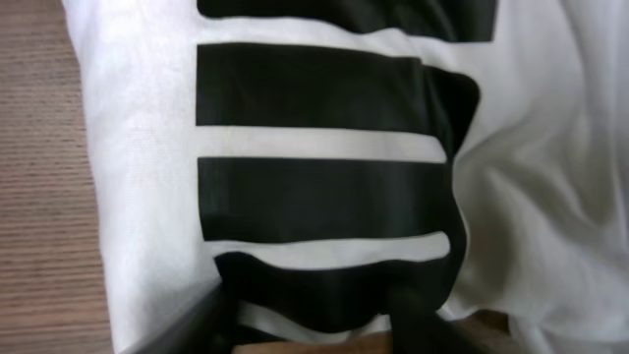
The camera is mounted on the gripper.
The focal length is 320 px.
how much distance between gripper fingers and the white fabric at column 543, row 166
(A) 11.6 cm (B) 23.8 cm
(A) 11.6 cm
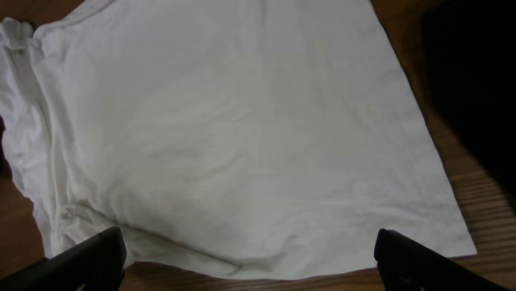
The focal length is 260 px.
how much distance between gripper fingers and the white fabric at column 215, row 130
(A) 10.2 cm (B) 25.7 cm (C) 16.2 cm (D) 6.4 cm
(B) 25.7 cm
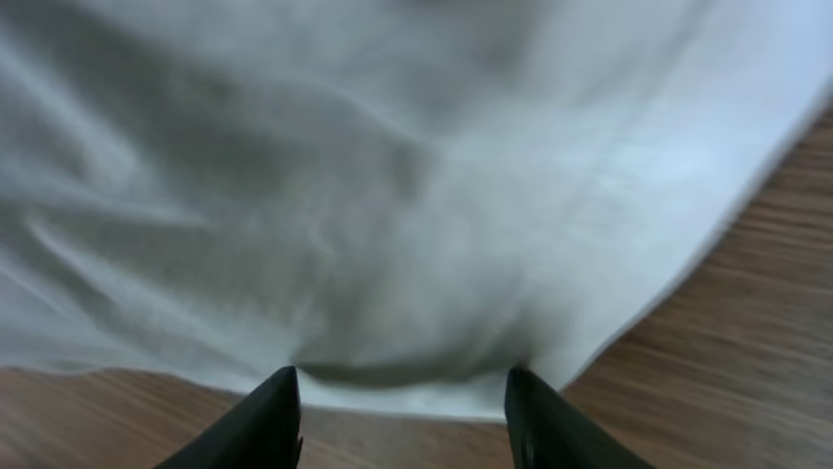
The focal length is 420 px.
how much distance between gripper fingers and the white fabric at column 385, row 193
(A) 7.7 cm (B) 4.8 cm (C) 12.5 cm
(B) 4.8 cm
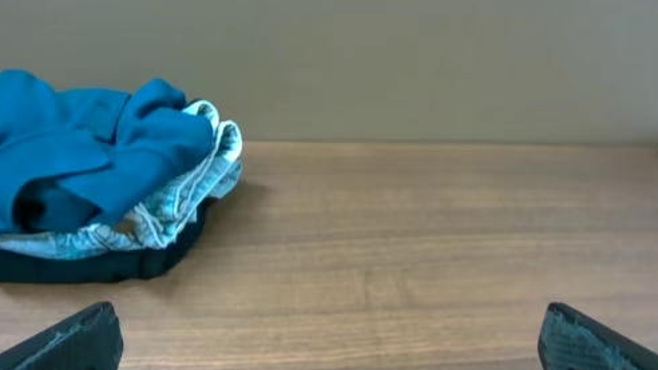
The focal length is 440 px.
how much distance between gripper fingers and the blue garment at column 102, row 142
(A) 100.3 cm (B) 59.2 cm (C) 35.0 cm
(C) 35.0 cm
